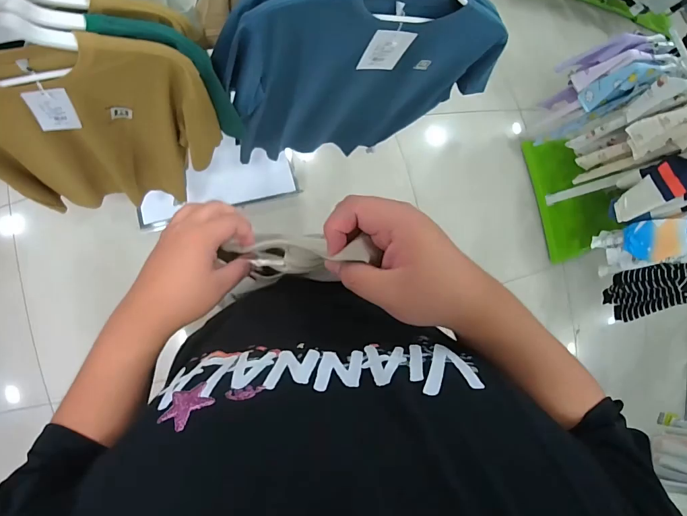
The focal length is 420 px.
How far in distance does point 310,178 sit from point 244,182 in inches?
11.10

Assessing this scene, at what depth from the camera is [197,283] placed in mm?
351

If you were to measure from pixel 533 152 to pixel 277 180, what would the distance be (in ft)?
4.215

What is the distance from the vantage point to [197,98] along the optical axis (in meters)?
0.554

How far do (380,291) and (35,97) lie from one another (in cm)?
53.1

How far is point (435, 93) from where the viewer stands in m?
0.846

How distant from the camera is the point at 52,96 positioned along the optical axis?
1.437 feet

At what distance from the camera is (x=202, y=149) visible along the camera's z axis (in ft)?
2.212

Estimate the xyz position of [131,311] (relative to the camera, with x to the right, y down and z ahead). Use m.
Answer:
(-0.183, 0.046, 0.326)

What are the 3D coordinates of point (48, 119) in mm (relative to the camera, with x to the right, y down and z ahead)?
(-441, -225, 497)

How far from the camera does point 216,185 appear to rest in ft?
4.836

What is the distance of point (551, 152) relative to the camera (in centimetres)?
181.8

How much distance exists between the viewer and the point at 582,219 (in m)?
2.028

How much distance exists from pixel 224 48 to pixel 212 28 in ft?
0.520

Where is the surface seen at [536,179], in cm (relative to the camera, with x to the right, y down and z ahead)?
(104.0, -41.4, 201.1)

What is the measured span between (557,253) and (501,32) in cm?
165.7

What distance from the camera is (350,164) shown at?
1.716 m
